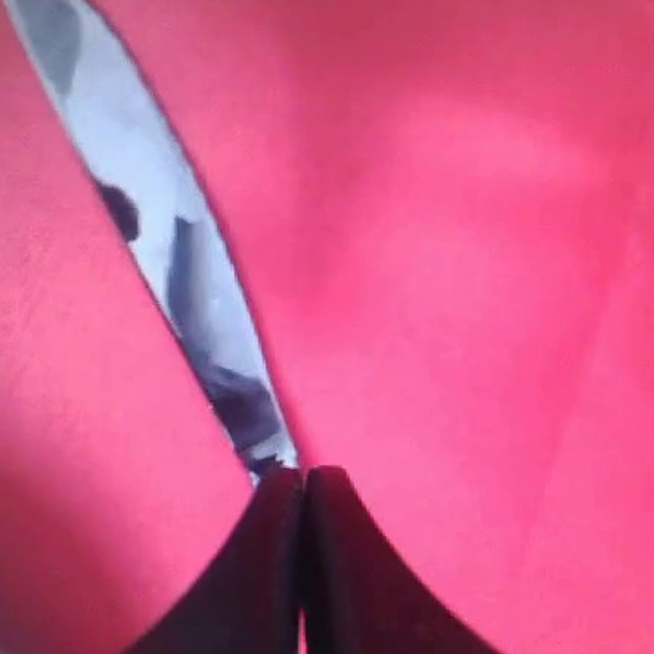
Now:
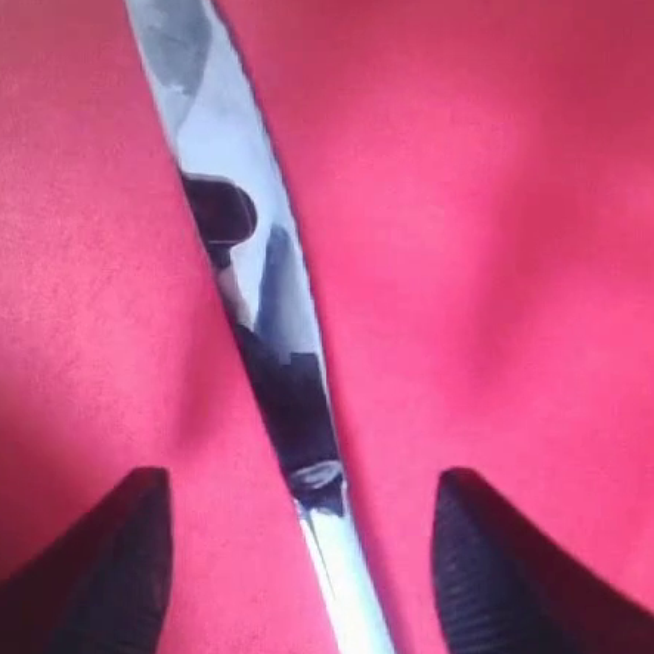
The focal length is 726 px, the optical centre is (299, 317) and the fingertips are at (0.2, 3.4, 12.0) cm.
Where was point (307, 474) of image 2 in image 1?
[258, 448]
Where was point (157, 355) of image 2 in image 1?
[100, 360]
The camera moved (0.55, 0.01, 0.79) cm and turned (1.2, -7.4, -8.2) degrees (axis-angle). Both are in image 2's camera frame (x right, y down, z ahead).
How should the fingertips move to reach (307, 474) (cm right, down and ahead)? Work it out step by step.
In image 1: (258, 448)
Lens distortion: small
Corrected for the turn = (258, 448) rotated by (-1.2, 7.4, 8.2) degrees = (332, 463)
Disparity in x = 332 - 307 = 25 px
Pixels from centre = 332 - 299 = 33 px
Depth = (focal length * move right - pixels from centre * move ahead) / disparity = (726 * 0.55 - 33 * 0.79) / 25 = (399.3 - 26.07) / 25 = 373.23 / 25 = 14.9 cm
Right of the camera = (x - centre x) * depth / focal length = (307 - 299) * 14.9 / 726 = 0.2 cm
Down from the camera = (y - centre y) * depth / focal length = (474 - 317) * 14.9 / 726 = 3.2 cm
Offset = (right, down, depth) - fingertips = (0.2, 3.2, 14.9) - (0.2, 3.4, 12.0) = (0.0, -0.2, 2.9) cm
Between the fingers? no
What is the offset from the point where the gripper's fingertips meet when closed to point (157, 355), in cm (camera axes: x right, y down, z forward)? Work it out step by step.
In image 1: (100, 360)
Lens distortion: small
Corrected for the turn = (100, 360) rotated by (-1.2, 7.4, 8.2) degrees = (192, 352)
Disparity in x = 192 - 157 = 35 px
Pixels from centre = 192 - 299 = -107 px
Depth = (focal length * move right - pixels from centre * move ahead) / disparity = (726 * 0.55 - (-107) * 0.79) / 35 = (399.3 - (-84.53)) / 35 = 483.83 / 35 = 13.8 cm
Right of the camera = (x - centre x) * depth / focal length = (157 - 299) * 13.8 / 726 = -2.7 cm
Down from the camera = (y - centre y) * depth / focal length = (355 - 317) * 13.8 / 726 = 0.7 cm
Offset = (right, down, depth) - fingertips = (-2.7, 0.7, 13.8) - (0.2, 3.4, 12.0) = (-2.9, -2.7, 1.8) cm
Between the fingers? no
